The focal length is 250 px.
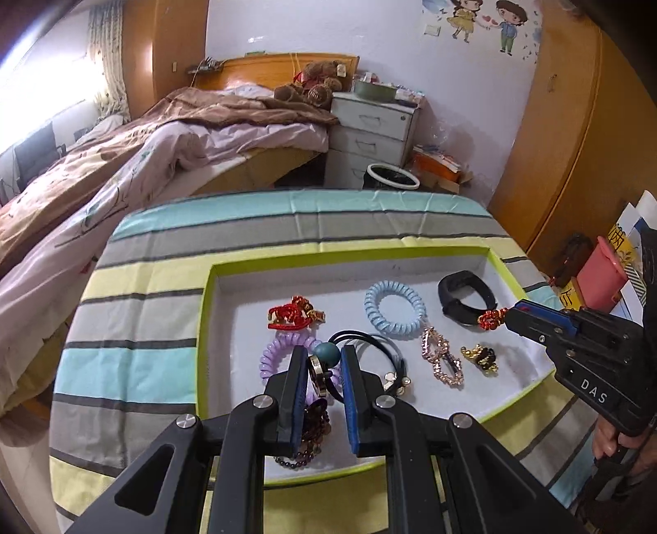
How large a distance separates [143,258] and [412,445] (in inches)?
11.08

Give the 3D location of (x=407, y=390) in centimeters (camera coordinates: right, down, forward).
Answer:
(5.6, 7.1, 15.9)

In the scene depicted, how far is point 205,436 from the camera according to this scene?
0.064 meters

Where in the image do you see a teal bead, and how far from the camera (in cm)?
[327, 354], 11.9 cm

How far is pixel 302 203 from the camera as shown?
302mm

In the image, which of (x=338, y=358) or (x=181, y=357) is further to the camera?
(x=181, y=357)

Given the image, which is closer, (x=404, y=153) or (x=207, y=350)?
(x=207, y=350)

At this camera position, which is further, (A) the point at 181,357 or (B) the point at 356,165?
(B) the point at 356,165

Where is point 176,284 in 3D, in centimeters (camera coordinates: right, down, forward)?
(-13.6, -0.3, 20.1)

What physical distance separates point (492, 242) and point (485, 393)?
24.0 centimetres

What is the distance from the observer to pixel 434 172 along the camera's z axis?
1.219 m

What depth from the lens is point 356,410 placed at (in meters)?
0.074

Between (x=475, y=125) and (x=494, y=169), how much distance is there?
1.000 ft

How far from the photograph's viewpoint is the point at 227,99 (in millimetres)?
1118

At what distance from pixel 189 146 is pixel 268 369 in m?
0.690

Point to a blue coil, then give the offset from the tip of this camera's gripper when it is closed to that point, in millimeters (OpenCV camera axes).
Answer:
[394,308], offset (58, -17, 75)

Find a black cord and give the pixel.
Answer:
[372, 343]

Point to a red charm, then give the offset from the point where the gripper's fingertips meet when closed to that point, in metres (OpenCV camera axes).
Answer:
[294, 314], offset (-0.022, -0.016, 0.041)

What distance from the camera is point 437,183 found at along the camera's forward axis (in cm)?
124.3

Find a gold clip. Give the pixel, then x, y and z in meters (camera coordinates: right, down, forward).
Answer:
(478, 357), at (0.121, 0.056, 0.168)

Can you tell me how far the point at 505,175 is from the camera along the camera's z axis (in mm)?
1125

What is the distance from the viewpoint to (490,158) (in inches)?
46.20

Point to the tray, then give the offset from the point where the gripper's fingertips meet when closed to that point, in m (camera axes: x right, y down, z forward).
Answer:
[204,329], offset (-0.077, -0.008, 0.017)
